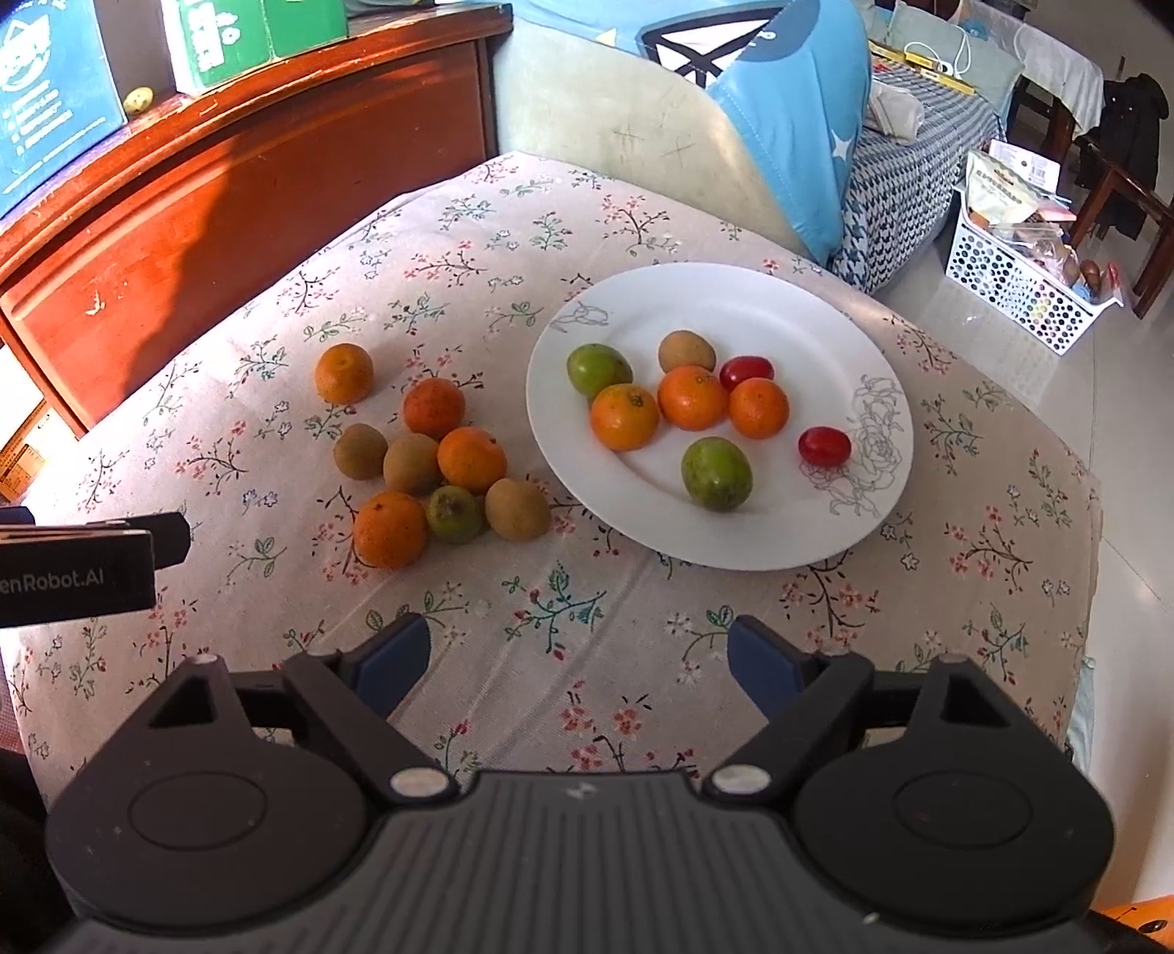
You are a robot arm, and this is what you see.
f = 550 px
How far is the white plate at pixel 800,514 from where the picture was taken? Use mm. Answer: ~234 mm
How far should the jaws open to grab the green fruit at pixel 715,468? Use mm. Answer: ~30 mm
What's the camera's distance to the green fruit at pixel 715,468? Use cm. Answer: ~22.4 cm
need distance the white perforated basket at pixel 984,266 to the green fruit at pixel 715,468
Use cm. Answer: ~113.4 cm
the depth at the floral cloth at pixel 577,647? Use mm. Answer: ~214 mm
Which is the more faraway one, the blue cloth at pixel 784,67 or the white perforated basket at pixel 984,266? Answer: the white perforated basket
